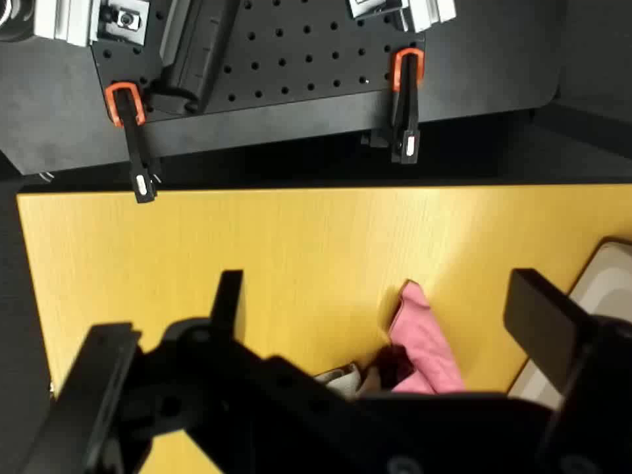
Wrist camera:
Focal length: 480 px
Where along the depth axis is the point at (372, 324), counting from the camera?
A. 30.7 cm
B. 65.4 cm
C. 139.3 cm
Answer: B
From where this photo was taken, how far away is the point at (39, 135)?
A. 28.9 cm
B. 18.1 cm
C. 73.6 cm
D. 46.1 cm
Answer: D
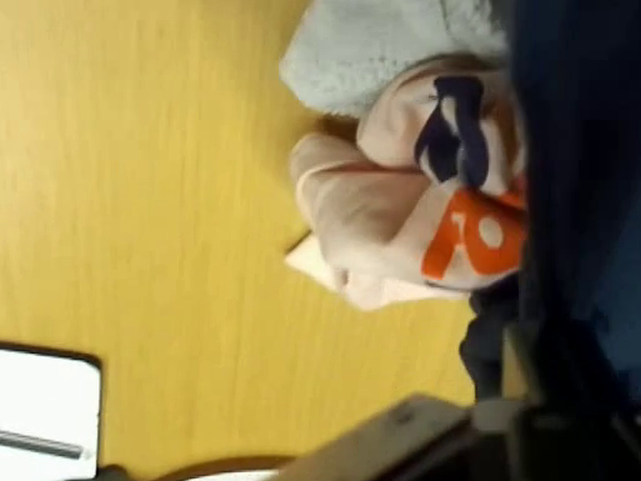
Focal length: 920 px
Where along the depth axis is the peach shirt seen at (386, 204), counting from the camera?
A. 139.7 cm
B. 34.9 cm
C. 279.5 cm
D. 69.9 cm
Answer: B
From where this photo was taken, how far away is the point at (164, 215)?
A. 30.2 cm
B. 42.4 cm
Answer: B
